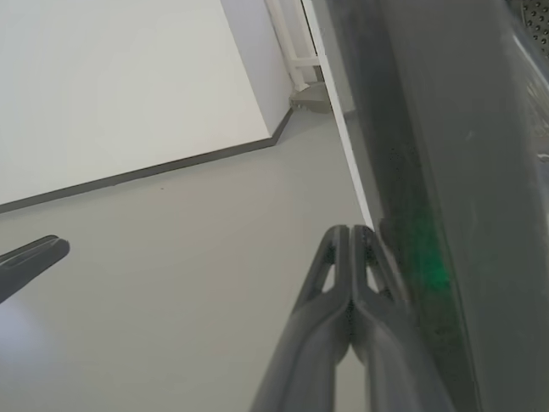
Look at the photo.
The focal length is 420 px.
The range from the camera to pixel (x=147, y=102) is 166 centimetres.
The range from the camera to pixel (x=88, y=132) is 177 centimetres.
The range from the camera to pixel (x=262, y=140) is 162 centimetres.
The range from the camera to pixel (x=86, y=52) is 161 centimetres.
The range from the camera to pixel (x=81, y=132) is 178 centimetres.
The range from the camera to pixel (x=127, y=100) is 167 centimetres.
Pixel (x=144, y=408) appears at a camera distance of 83 centimetres.
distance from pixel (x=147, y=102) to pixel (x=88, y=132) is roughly 30 centimetres
